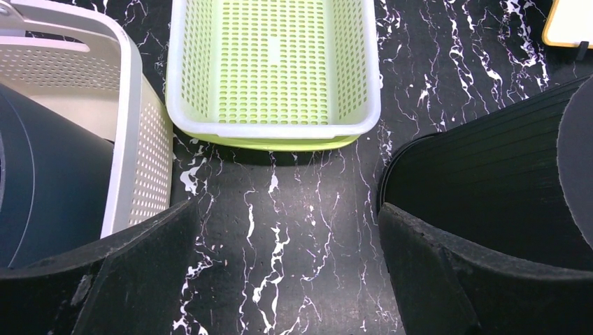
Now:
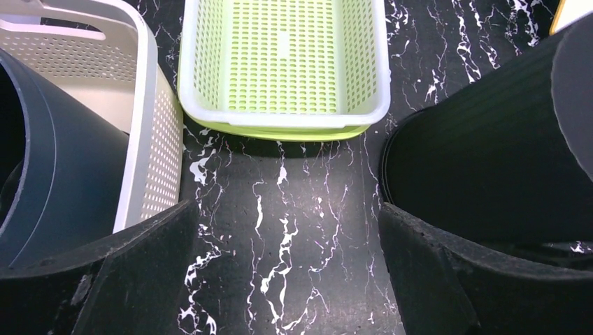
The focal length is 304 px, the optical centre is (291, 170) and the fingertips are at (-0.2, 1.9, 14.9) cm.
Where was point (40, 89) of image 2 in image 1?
[12, 105]
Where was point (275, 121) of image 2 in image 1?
[265, 132]
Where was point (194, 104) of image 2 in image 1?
[181, 115]
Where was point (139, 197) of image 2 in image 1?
[126, 205]
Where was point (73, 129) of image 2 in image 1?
[52, 138]
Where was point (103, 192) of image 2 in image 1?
[87, 201]
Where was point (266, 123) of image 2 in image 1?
[255, 135]
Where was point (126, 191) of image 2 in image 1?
[112, 199]
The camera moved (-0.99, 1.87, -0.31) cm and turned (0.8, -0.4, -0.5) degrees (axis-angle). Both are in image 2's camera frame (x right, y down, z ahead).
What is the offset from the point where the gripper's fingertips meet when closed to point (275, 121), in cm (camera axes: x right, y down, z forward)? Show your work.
Match in image 1: (265, 132)
Lens distortion: small
With the camera's turn undone = (265, 132) rotated by (-0.8, 0.4, 0.5) degrees = (267, 136)
Parallax in y = 136 - 121 = 15 px
Pixels from centre = 136 - 170 = -34 px
Depth = (focal length × move down - pixels from centre × move ahead) / parallax = (304 × 1.87 - (-34) × (-0.31)) / 15 = (568.48 - 10.54) / 15 = 557.94 / 15 = 37.2 cm
Right of the camera = (x - centre x) × depth / focal length = (275 - 291) × 37.2 / 304 = -2.0 cm
Down from the camera = (y - centre y) × depth / focal length = (121 - 170) × 37.2 / 304 = -6.0 cm
Offset = (right, down, depth) - fingertips = (-2.0, -6.0, 37.2) - (-0.2, 1.9, 14.9) = (-1.8, -7.9, 22.3) cm
Is that point where the fingertips would close? no
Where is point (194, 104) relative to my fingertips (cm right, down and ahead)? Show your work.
Match in image 1: (181, 115)
Lens distortion: small
With the camera's turn undone = (181, 115) rotated by (-0.8, 0.4, 0.5) degrees = (184, 119)
Parallax in y = 119 - 104 = 15 px
Pixels from centre = 119 - 170 = -51 px
Depth = (focal length × move down - pixels from centre × move ahead) / parallax = (304 × 1.87 - (-51) × (-0.31)) / 15 = (568.48 - 15.81) / 15 = 552.67 / 15 = 36.8 cm
Right of the camera = (x - centre x) × depth / focal length = (194 - 291) × 36.8 / 304 = -11.7 cm
Down from the camera = (y - centre y) × depth / focal length = (104 - 170) × 36.8 / 304 = -8.0 cm
Offset = (right, down, depth) - fingertips = (-11.7, -8.0, 36.8) - (-0.2, 1.9, 14.9) = (-11.5, -9.9, 21.9) cm
Is that point where the fingertips would close? no
